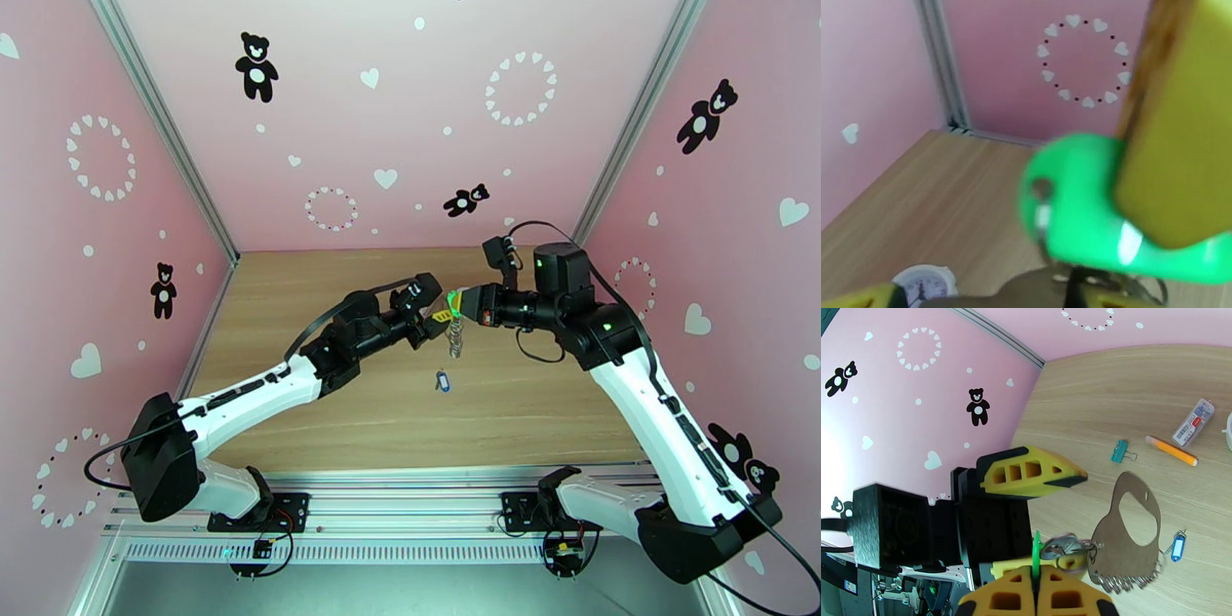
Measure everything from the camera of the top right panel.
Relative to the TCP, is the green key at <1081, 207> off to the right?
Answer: Yes.
